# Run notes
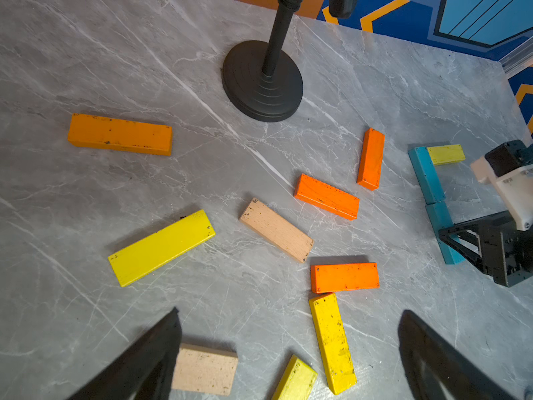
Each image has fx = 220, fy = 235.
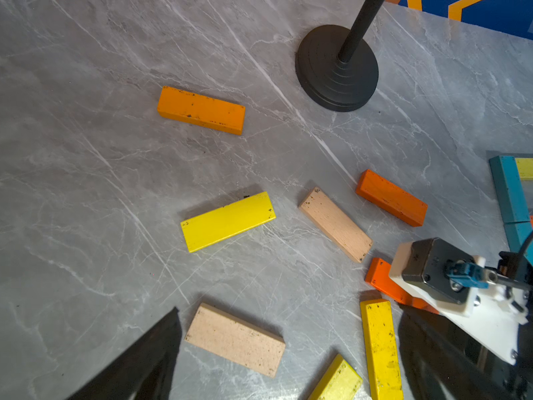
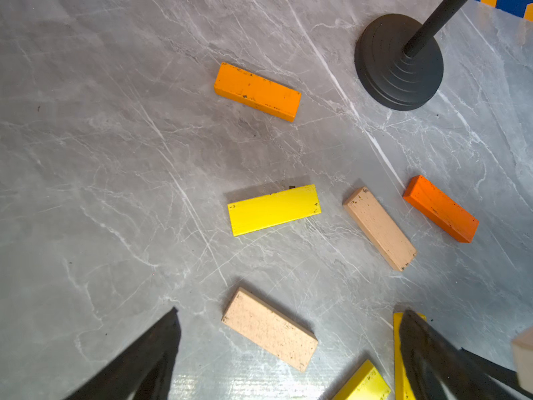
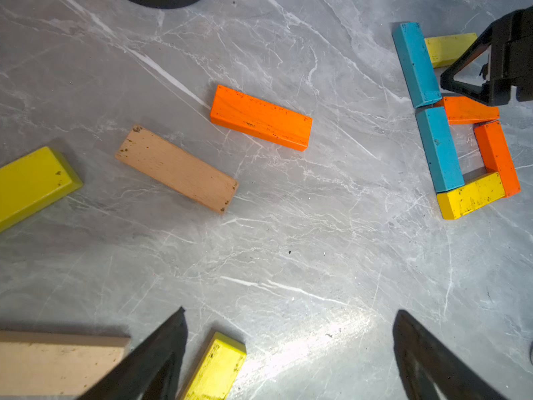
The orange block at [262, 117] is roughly 0.032m across.
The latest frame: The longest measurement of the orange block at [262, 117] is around 0.088m.
